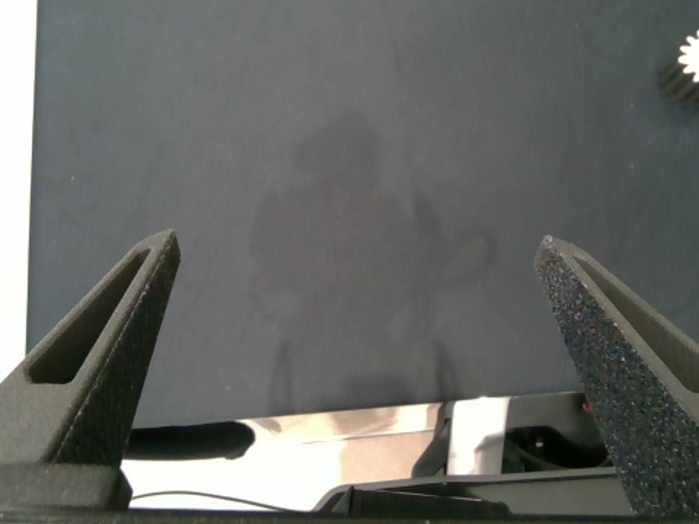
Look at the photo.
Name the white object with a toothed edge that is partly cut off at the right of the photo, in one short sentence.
It looks like a small white gear.
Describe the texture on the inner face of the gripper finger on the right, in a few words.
Rough and grainy, with colourful speckles
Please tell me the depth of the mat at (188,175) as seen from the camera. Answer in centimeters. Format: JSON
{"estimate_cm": 34.9}
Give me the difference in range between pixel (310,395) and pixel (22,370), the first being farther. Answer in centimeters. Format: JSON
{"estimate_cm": 24.3}
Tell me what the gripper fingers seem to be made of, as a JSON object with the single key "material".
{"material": "plastic"}
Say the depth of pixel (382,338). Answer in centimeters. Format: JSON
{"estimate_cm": 32.3}
